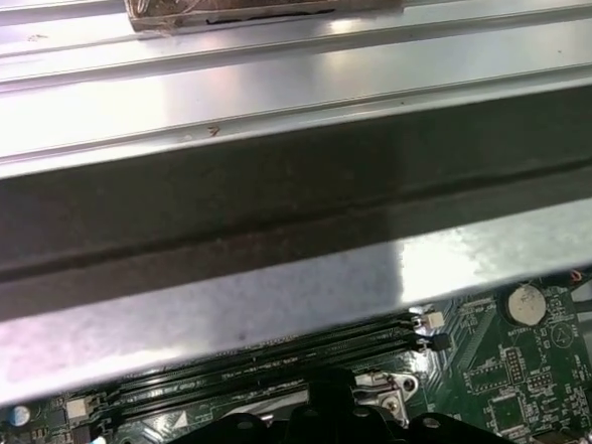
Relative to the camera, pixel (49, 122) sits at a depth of twenty-one centimetres.
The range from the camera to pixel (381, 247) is four centimetres.
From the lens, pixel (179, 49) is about twenty-three centimetres away.
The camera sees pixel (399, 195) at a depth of four centimetres.
